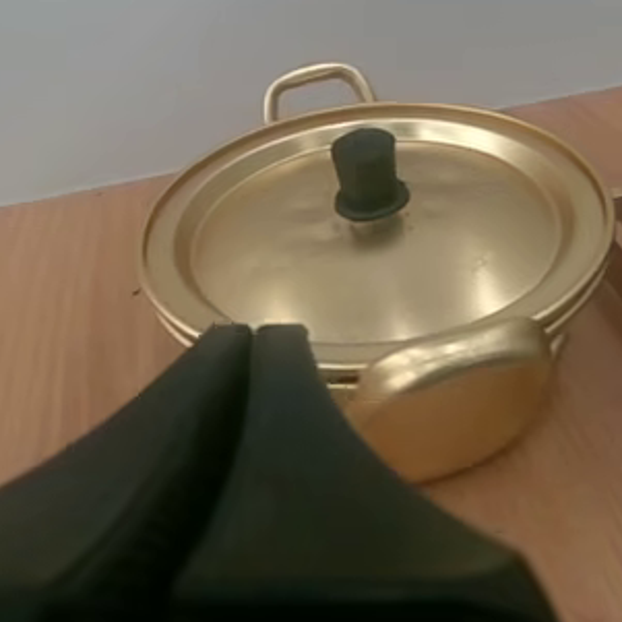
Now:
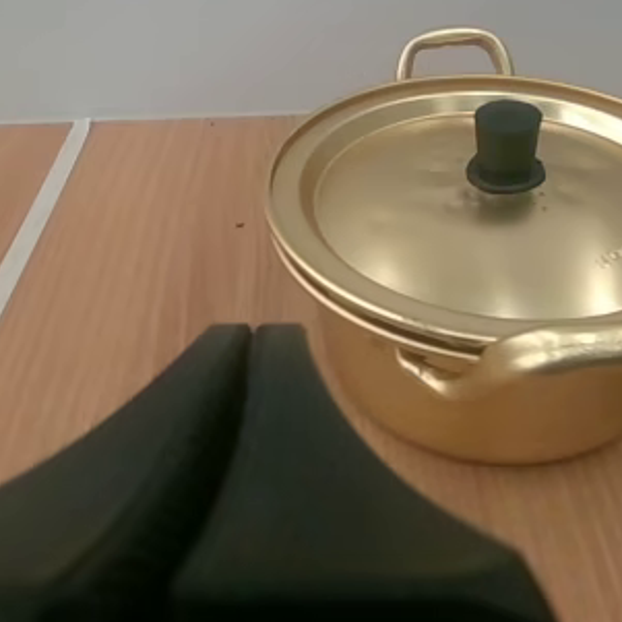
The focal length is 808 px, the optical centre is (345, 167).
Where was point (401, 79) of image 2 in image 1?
[267, 123]
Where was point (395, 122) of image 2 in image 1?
[263, 167]
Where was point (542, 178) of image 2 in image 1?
[407, 198]
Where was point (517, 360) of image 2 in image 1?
[389, 381]
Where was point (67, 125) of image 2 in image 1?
out of view
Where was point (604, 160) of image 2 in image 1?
[466, 170]
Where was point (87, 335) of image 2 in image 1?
out of view
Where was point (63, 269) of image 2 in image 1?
out of view
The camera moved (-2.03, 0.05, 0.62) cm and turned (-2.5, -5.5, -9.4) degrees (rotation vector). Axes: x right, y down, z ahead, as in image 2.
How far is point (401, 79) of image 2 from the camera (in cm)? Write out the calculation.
In image 1: (267, 123)
Lens distortion: small
Corrected for the turn = (267, 123) rotated by (2.5, 5.5, 9.4) degrees = (355, 82)
Disparity in x = 355 - 401 = -46 px
Pixels from centre = 355 - 345 = 10 px
Depth = (focal length × move right - pixels from centre × move ahead) / disparity = (808 × (-2.03) - 10 × 0.62) / (-46) = (-1640.24 - 6.2) / (-46) = -1646.44 / (-46) = 35.8 cm
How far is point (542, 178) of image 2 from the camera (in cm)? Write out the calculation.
In image 1: (407, 198)
Lens distortion: small
Corrected for the turn = (407, 198) rotated by (2.5, 5.5, 9.4) degrees = (482, 179)
Disparity in x = 482 - 542 = -60 px
Pixels from centre = 482 - 345 = 137 px
Depth = (focal length × move right - pixels from centre × move ahead) / disparity = (808 × (-2.03) - 137 × 0.62) / (-60) = (-1640.24 - 84.94) / (-60) = -1725.18 / (-60) = 28.8 cm
